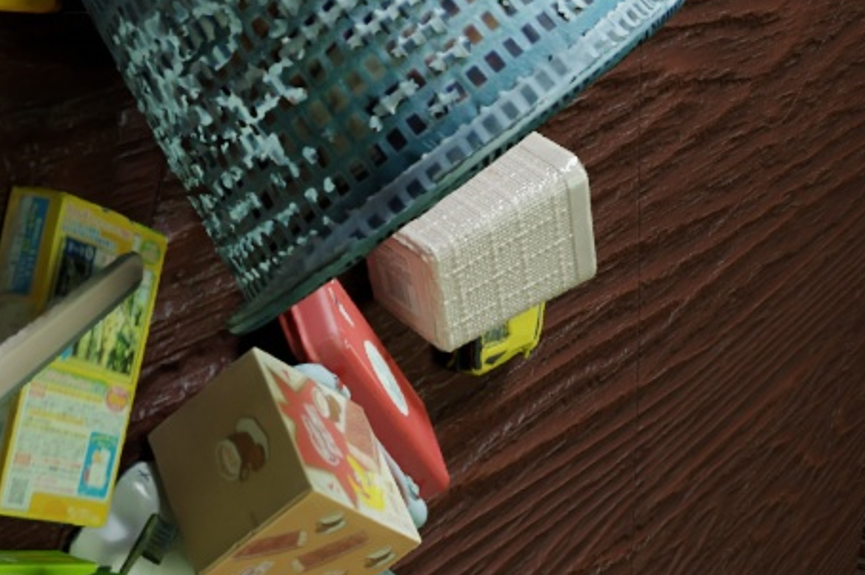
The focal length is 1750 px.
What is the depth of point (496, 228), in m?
0.987
